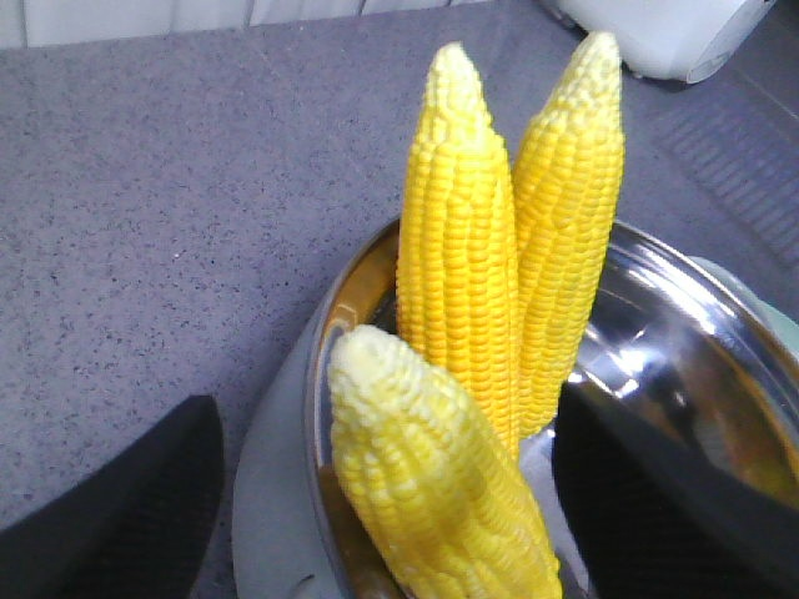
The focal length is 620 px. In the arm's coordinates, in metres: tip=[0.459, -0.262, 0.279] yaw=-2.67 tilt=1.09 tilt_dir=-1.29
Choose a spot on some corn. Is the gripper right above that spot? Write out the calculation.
Corn: at (440, 496)
Going straight down, the gripper lands at: (259, 566)
Gap right in the image ≈ 0.025 m
Gap up in the image ≈ -0.002 m
Image right, in the arm's axes = (cos(yaw), sin(yaw)) = (cos(-2.67), sin(-2.67)) = (-0.891, -0.454)
Image up, in the arm's axes = (-sin(yaw), cos(yaw)) = (0.454, -0.891)
Move = gap right × image right + gap up × image up = 0.025 × (-0.891, -0.454) + (-0.002) × (0.454, -0.891) = (-0.023, -0.010) m
New position = tip + move = (0.459, -0.262) + (-0.023, -0.010) = (0.436, -0.272) m
Distance to move = √((-0.023)² + (-0.010)²) = 0.025 m
Lined up (within 0.02 m)? 0.025 ≥ 0.02, so no
